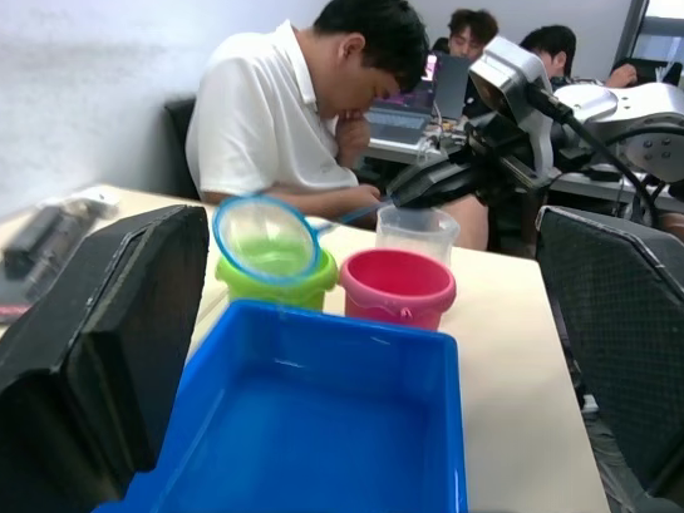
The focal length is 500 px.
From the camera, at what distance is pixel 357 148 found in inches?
42.46

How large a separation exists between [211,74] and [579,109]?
0.688 m

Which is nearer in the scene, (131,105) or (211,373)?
(211,373)

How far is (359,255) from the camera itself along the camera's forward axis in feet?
1.545

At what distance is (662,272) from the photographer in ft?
0.220

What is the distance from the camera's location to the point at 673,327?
0.064 metres

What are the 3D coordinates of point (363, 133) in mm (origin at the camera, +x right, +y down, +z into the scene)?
(45, -266, 1063)

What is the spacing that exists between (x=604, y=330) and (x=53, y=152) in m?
0.920

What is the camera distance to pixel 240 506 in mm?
319

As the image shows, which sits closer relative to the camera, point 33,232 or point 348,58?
point 33,232

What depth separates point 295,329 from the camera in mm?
414

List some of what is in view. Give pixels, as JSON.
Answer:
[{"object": "clear cup", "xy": [418, 228]}]

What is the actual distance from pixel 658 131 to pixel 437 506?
1.021 feet

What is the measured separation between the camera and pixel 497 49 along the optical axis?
33.6cm

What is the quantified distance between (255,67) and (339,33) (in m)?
0.176

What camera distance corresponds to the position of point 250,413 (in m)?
0.397

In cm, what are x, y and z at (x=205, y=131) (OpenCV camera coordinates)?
(-24.9, -22.8, 88.8)

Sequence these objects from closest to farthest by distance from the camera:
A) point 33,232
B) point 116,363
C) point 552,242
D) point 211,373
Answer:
1. point 116,363
2. point 552,242
3. point 211,373
4. point 33,232
